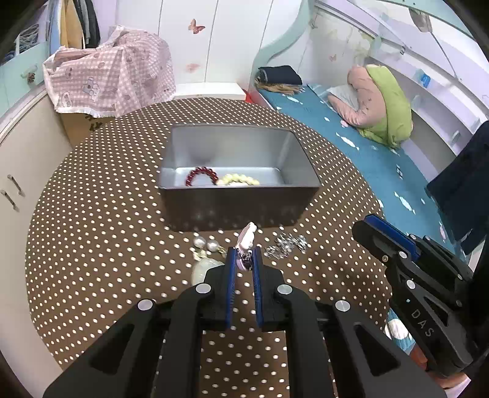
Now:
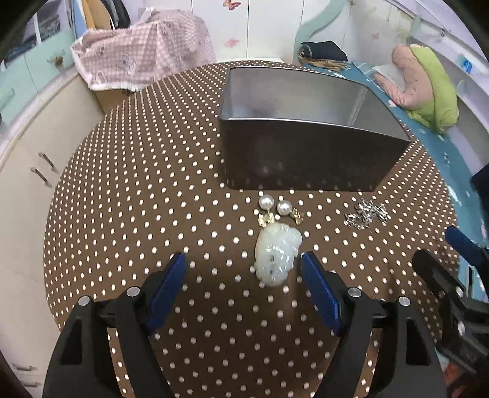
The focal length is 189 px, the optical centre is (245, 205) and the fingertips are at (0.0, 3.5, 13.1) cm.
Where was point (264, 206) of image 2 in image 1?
[198, 245]
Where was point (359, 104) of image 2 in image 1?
[286, 149]
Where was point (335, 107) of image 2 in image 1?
[266, 151]
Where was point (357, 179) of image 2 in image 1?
[279, 216]
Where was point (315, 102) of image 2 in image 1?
[249, 149]
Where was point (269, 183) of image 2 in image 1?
[203, 225]
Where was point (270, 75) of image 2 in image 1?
[208, 132]
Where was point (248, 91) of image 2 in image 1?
[189, 146]
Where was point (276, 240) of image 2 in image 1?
[206, 271]
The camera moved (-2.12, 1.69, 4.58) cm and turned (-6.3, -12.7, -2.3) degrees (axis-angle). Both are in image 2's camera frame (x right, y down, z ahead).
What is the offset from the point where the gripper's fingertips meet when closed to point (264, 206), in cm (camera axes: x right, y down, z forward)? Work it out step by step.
Same point in image 1: (198, 245)
Lens distortion: too large to triangulate
Depth by eye ≈ 14.1 cm
Right of the camera = (x − centre x) × depth / focal length = (264 − 245) × 14.1 / 189 = 1.4 cm
Down from the camera = (y − centre y) × depth / focal length = (206 − 205) × 14.1 / 189 = 0.1 cm
Offset = (right, down, depth) − fingertips = (1.4, 0.1, 14.1) − (0.0, 3.5, 13.1) = (1.4, -3.4, 1.0) cm
Between the fingers? no
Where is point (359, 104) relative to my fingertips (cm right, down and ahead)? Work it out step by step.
Same point in image 1: (286, 149)
Lens distortion: too large to triangulate
Depth by eye ≈ 15.7 cm
Right of the camera ≈ 12.5 cm
Down from the camera ≈ -11.0 cm
Offset = (right, down, depth) − fingertips = (12.5, -11.0, 15.7) − (0.0, 3.5, 13.1) = (12.5, -14.5, 2.6) cm
Between the fingers? no
